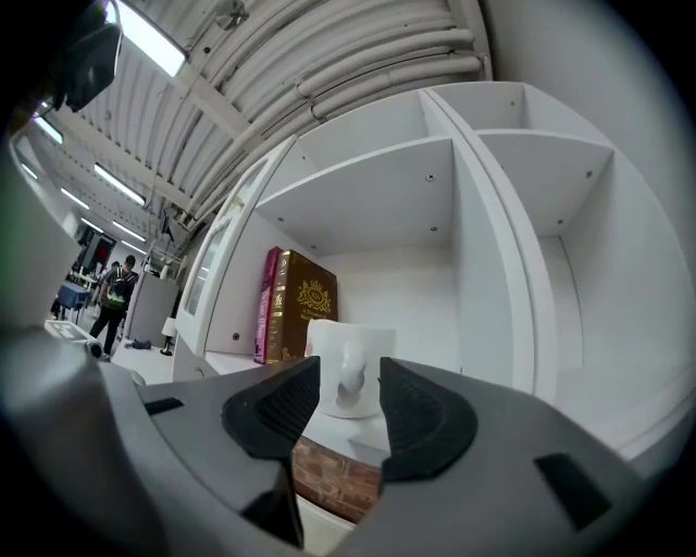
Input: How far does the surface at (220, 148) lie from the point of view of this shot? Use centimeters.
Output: 129.5
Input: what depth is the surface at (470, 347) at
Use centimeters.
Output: 17.6
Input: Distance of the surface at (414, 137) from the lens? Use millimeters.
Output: 370
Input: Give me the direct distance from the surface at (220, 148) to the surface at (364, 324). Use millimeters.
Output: 2382
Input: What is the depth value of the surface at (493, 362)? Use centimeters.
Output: 10.1
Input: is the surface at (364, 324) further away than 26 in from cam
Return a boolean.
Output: false
